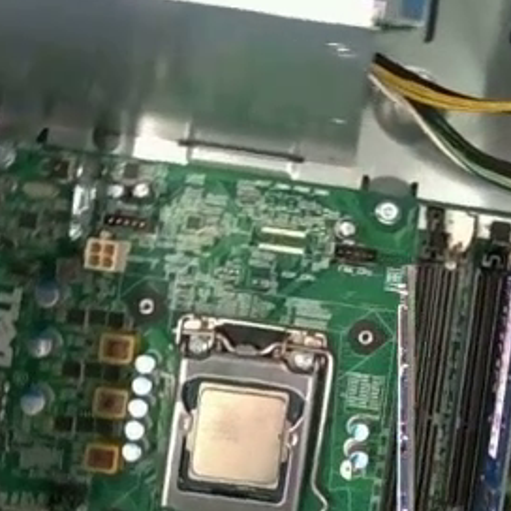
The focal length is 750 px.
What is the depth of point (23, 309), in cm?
25.2
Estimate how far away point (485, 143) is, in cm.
26.9
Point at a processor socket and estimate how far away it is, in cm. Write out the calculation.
Location: (256, 382)
Opposite edges: (172, 420), (318, 436)
Apparent size = √((318 − 172)² + (436 − 420)²) = 147 px
Physical size ≈ 4.9 cm
Distance = focal length × physical size / apparent size = 750 × 4.9 / 147 = 25.0 cm
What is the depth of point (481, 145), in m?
0.27
